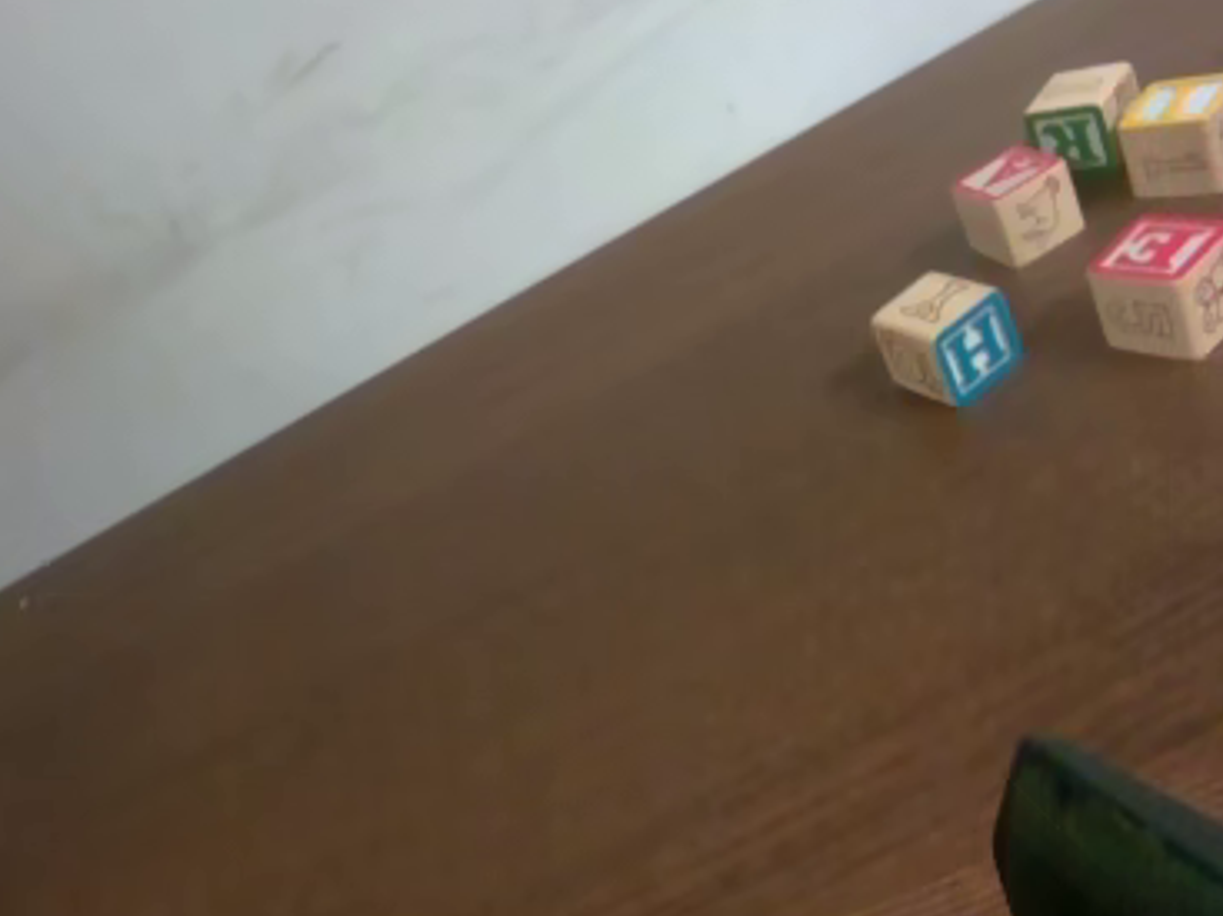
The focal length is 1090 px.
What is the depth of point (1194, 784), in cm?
22.9
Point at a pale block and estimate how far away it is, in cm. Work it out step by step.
Pixel: (1014, 201)
Endpoints: (994, 160), (1045, 250)
Size in pixels = √((1045 − 994)² + (250 − 160)²) = 103 px
Actual size ≈ 3.8 cm
Depth = focal length × actual size / size in pixels = 1090 × 3.8 / 103 = 40.2 cm
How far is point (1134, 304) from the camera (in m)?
0.32
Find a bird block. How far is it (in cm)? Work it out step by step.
Pixel: (1168, 274)
Endpoints: (1171, 218), (1171, 354)
Size in pixels = 354 − 218 = 136 px
Actual size ≈ 4.2 cm
Depth = focal length × actual size / size in pixels = 1090 × 4.2 / 136 = 33.7 cm
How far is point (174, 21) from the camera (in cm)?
53.9
